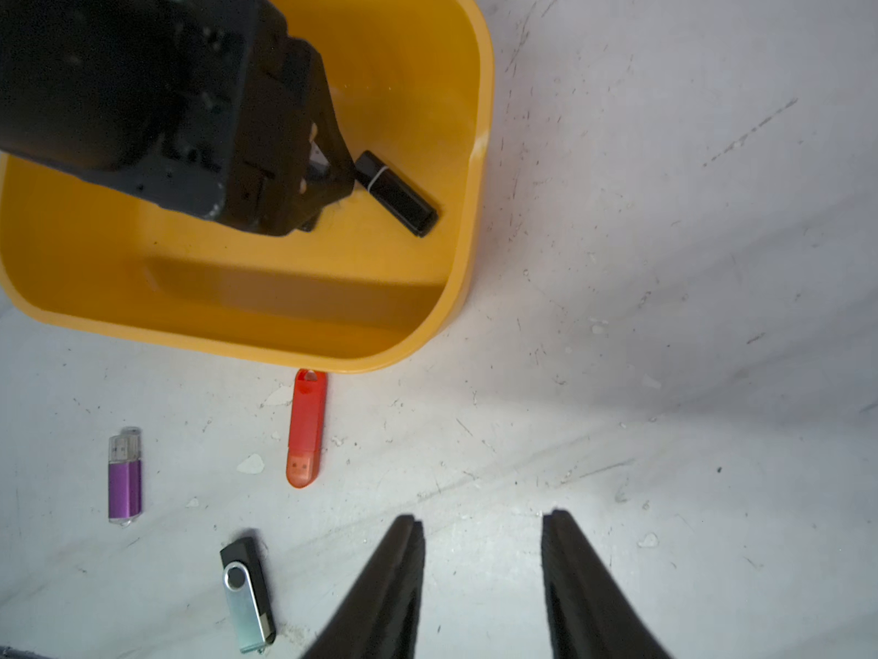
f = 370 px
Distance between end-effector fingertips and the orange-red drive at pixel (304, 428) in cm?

15.5 cm

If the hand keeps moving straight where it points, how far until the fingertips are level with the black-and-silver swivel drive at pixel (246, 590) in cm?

6.0 cm

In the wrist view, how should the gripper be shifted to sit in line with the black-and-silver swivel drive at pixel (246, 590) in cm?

left by 13.3 cm and down by 13.1 cm

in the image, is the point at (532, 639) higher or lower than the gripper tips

lower

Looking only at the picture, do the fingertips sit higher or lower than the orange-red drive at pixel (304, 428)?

lower

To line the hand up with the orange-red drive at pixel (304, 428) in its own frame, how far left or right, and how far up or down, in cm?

left by 10.2 cm and down by 5.7 cm

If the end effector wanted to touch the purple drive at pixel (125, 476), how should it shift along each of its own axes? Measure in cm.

left by 22.3 cm, down by 9.5 cm and forward by 10.2 cm

